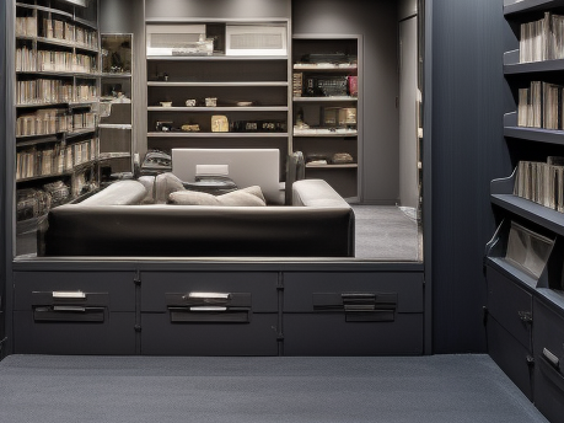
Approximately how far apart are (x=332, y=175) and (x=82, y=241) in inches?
217

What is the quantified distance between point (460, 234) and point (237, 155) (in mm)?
3722

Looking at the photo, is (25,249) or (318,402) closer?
(318,402)

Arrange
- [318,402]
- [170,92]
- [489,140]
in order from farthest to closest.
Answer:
[170,92], [489,140], [318,402]

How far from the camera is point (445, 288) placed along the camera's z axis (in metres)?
4.83

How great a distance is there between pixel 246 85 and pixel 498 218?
5398 mm

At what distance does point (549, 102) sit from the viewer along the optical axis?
13.6 feet

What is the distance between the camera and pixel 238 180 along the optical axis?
8.06 meters

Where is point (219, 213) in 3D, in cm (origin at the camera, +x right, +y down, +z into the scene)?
(-35, 1, 468)

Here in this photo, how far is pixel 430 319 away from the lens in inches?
189

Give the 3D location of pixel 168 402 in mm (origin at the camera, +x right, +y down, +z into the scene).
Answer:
(-517, 862, 3934)

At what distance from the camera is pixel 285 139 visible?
9.78m

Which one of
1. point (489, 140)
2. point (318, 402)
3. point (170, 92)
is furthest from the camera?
point (170, 92)

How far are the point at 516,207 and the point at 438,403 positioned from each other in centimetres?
104

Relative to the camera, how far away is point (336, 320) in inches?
186

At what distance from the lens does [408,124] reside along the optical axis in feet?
31.5

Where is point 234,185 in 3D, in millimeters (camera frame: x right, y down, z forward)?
(-448, -251, 7914)

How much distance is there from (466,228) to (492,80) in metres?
0.81

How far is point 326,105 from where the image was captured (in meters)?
9.86

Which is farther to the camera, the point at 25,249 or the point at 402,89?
the point at 402,89

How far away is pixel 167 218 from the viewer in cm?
468

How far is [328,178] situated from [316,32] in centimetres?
168

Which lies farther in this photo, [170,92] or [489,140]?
[170,92]
